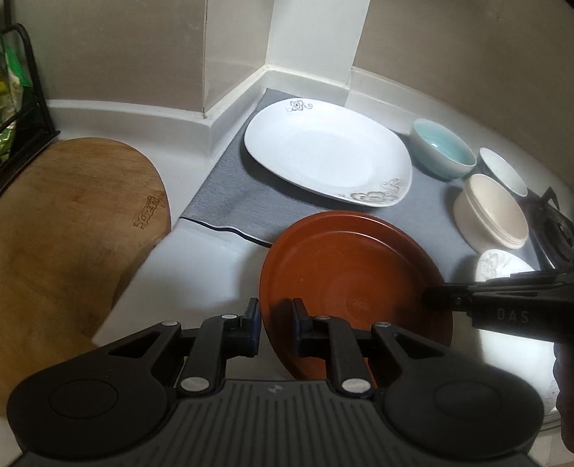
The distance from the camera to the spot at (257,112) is 36 centimeters.
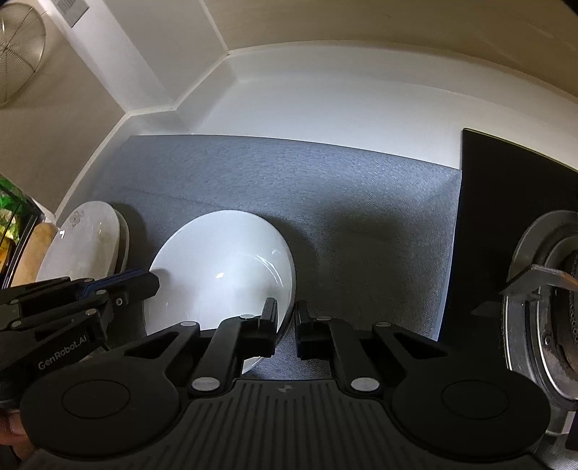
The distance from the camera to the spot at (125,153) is 38 centimeters.
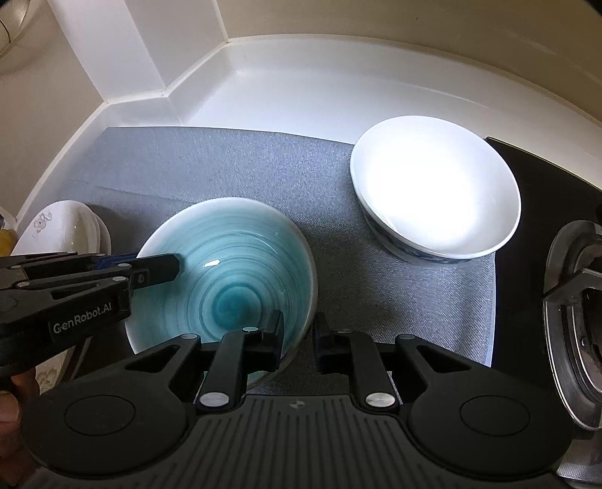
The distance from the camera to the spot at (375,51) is 28 centimeters.
